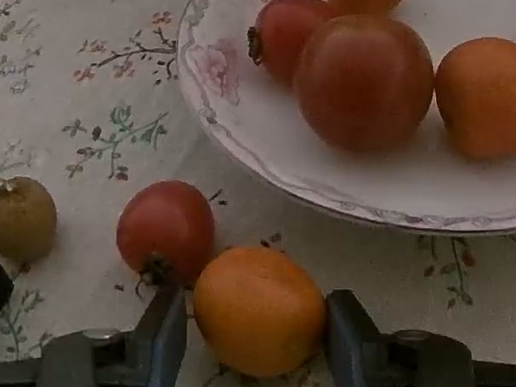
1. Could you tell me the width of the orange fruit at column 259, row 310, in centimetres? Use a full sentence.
The breadth of the orange fruit at column 259, row 310 is about 2.7 cm.
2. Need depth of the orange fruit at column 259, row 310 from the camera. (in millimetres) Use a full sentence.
The camera sees the orange fruit at column 259, row 310 at a depth of 132 mm.
